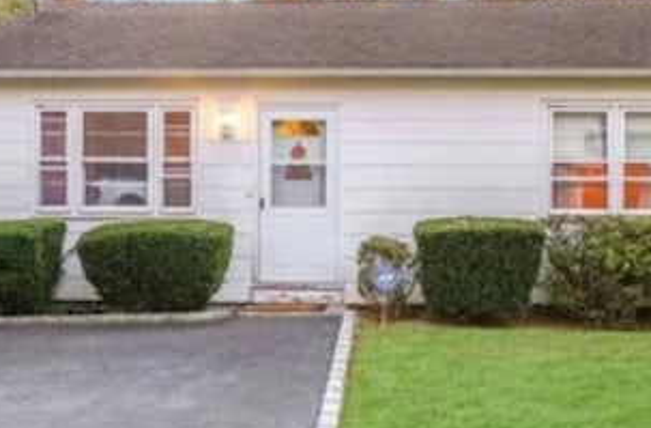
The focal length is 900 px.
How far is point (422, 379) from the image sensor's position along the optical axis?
713 centimetres

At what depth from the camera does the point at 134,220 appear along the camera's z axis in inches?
425

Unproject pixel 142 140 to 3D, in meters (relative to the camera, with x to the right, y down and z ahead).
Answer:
(-2.19, -0.88, 10.91)

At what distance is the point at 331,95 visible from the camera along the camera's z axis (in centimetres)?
1068

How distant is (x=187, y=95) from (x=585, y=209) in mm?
4872

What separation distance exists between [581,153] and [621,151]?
1.50 ft

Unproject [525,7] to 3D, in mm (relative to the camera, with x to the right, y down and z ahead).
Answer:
(2797, -2887, 12518)

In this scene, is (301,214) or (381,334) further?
(301,214)

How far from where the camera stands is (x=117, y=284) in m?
9.87

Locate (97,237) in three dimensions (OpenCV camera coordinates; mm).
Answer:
(-2458, 251, 9846)

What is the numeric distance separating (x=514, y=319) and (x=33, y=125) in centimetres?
604

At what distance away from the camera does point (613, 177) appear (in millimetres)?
10394

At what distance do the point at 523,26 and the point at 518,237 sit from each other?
347 cm

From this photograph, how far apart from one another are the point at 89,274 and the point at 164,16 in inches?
174

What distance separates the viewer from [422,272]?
386 inches

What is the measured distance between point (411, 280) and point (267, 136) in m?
2.48

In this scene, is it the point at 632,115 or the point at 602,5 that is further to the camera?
the point at 602,5

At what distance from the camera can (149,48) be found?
11176 mm

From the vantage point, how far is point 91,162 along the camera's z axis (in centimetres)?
1089

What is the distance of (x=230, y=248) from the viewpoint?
1050cm
